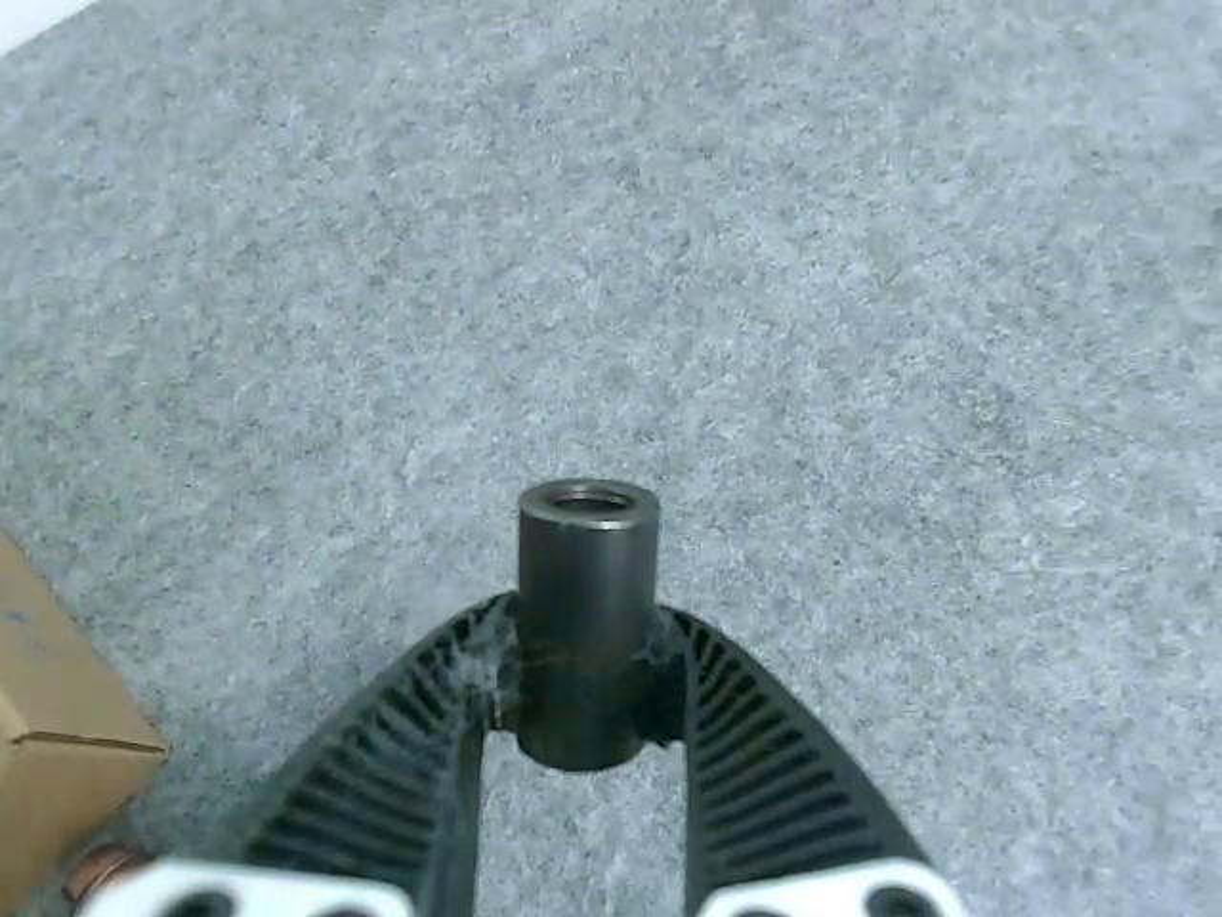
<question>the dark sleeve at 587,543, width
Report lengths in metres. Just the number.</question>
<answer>0.018</answer>
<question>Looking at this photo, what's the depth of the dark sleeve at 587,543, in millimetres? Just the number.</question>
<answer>106</answer>
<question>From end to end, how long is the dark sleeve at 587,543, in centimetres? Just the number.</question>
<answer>3.8</answer>
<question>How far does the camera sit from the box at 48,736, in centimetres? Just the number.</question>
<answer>19.2</answer>
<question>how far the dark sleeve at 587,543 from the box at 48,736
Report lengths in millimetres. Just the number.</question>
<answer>160</answer>
